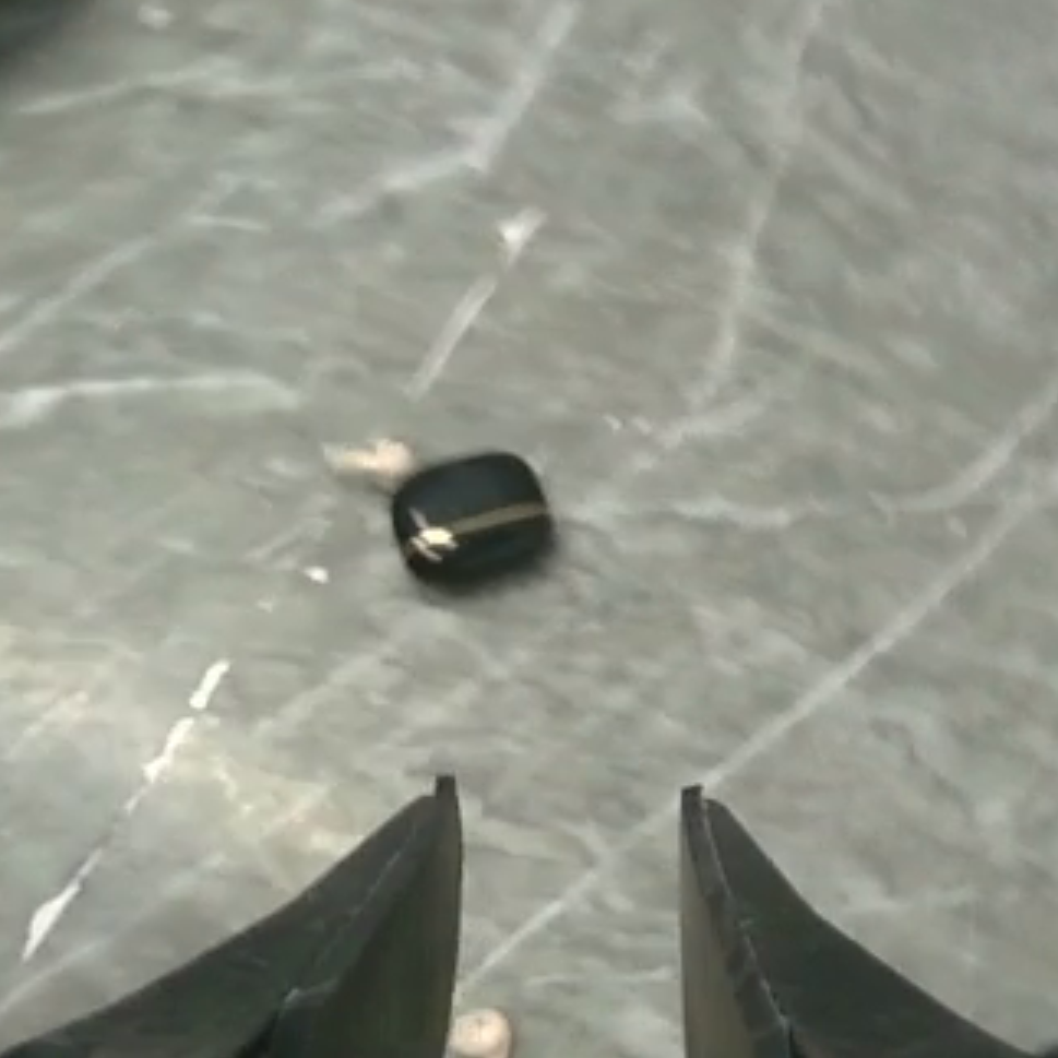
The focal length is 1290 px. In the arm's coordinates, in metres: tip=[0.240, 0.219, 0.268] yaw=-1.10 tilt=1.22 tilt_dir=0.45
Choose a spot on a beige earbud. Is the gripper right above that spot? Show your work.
Beige earbud: at (479, 1036)
Where the gripper would land: (546, 1023)
Offset right in the picture ≈ -0.020 m
Offset up in the picture ≈ -0.006 m
Picture right, in the arm's axes = (cos(yaw), sin(yaw)) = (cos(-1.10), sin(-1.10)) = (0.454, -0.891)
Picture up, in the arm's axes = (-sin(yaw), cos(yaw)) = (0.891, 0.454)
Move = offset right * picture right + offset up * picture up = -0.020 * (0.454, -0.891) + (-0.006) * (0.891, 0.454) = (-0.014, 0.015) m
New position = tip + move = (0.240, 0.219) + (-0.014, 0.015) = (0.226, 0.234) m
Length of the move = sqrt((-0.014)^2 + 0.015^2) = 0.021 m
Lined up (within 0.02 m)? 0.021 >= 0.02, so no
